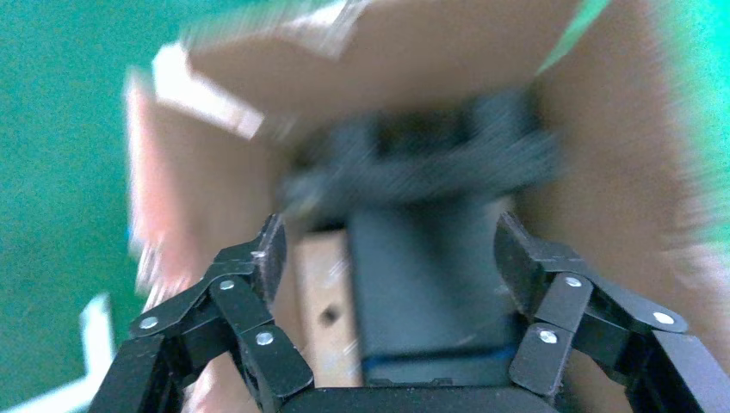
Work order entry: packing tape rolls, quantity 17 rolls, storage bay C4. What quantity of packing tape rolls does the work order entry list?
The entry lists 17 rolls of packing tape.
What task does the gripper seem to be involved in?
The gripper seems to be reaching into an open container to pick up or place an item.
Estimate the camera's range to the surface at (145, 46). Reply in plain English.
40.9 cm or so.
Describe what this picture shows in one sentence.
A blurry view past two black gripper fingers looks down into an open cardboard box holding dark items and a narrow tan piece, on a green surface.
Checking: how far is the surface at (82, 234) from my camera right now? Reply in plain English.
Its depth is about 43.3 cm.
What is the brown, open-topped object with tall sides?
It is a cardboard box.
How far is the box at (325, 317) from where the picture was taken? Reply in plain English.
About 39.4 cm from the camera.
